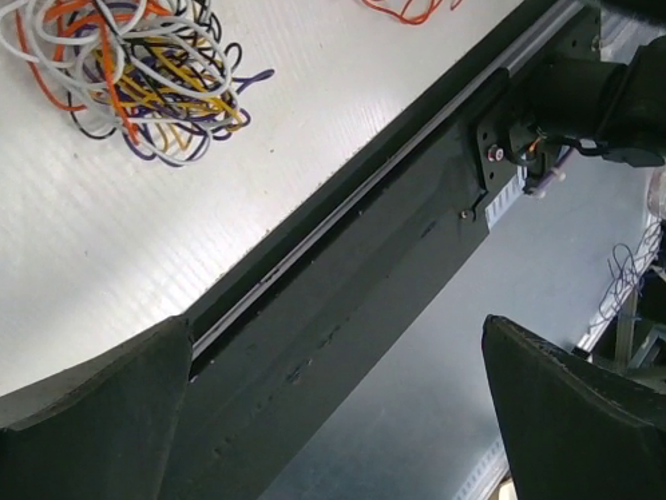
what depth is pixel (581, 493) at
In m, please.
0.086 m.
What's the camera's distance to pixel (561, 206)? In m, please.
0.574 m.
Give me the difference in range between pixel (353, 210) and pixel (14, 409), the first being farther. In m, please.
0.275 m.
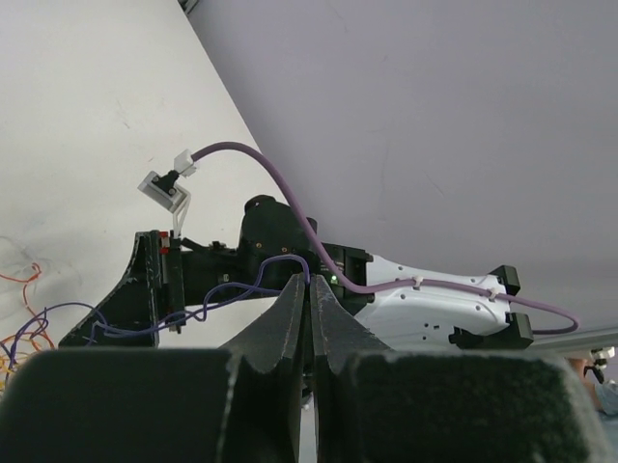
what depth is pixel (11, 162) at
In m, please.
0.488 m.
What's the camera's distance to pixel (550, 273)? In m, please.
0.717 m.
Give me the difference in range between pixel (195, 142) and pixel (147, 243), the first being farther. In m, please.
0.423 m.
